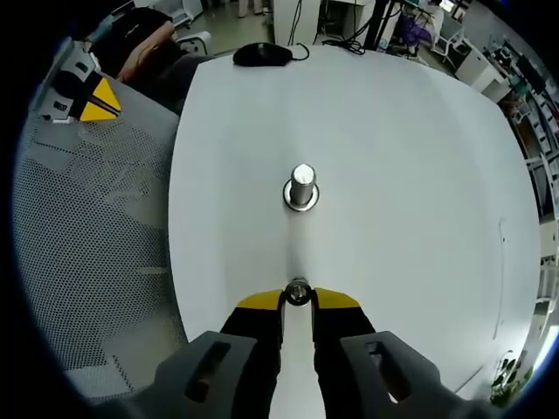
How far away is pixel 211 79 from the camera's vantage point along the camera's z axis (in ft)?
0.83

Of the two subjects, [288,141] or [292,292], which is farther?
[288,141]

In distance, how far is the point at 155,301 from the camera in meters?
0.18

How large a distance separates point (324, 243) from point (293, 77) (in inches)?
10.30

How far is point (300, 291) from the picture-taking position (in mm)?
115

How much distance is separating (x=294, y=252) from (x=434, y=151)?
0.875 ft

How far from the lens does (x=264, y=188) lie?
0.661ft

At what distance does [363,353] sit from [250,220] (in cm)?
16.8

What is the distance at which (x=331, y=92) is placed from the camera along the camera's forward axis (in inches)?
9.42

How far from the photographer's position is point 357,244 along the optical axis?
0.19m

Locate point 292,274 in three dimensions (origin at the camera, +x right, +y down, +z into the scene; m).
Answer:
(0.002, 0.067, 0.181)

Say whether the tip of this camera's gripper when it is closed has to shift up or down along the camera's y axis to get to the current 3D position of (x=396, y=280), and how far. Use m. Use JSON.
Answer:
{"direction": "down", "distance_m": 0.028}

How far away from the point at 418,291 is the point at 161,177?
0.39m

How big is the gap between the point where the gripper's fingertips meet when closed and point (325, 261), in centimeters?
6.2

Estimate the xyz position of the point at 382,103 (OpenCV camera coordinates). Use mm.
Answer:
(149, -172, 237)

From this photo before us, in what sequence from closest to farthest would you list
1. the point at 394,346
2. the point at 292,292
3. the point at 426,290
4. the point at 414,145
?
the point at 394,346
the point at 292,292
the point at 426,290
the point at 414,145

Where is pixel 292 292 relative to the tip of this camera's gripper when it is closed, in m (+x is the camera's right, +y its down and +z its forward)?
(-0.010, 0.000, -0.015)

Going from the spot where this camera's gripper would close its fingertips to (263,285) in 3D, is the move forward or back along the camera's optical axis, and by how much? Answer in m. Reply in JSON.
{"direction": "forward", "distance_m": 0.050}

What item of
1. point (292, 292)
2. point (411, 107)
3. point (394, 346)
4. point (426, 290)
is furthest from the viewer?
point (411, 107)

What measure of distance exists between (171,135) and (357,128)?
27.9 centimetres

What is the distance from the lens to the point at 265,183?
203 millimetres

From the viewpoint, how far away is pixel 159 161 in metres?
0.22

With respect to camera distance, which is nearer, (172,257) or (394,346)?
(394,346)

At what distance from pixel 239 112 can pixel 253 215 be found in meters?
0.15

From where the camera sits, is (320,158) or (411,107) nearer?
(320,158)

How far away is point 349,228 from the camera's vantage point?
192mm

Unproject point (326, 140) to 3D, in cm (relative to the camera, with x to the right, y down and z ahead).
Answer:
(4.5, -8.5, 21.6)
